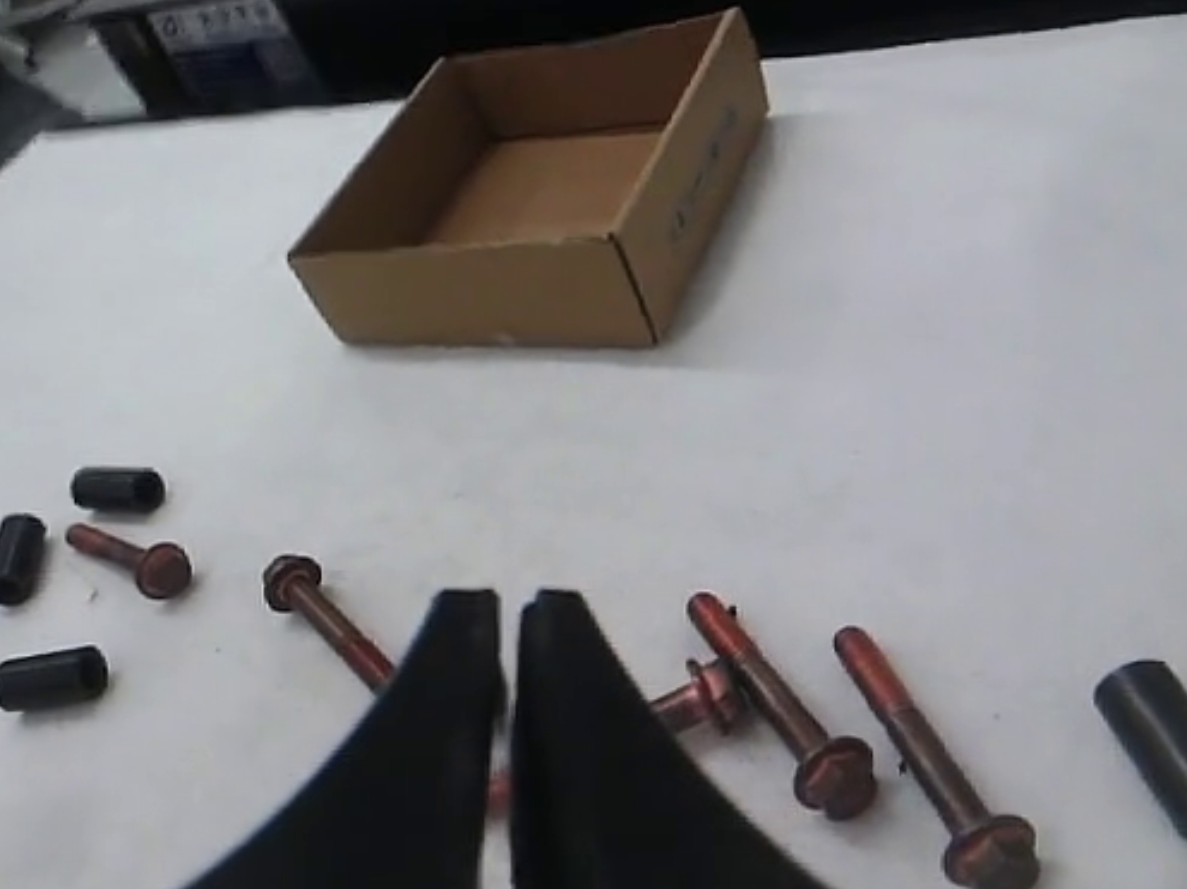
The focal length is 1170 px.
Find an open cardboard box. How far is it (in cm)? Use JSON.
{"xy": [545, 180], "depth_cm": 53.2}
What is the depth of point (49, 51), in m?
3.250
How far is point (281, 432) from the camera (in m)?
0.469
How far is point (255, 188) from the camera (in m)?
0.644
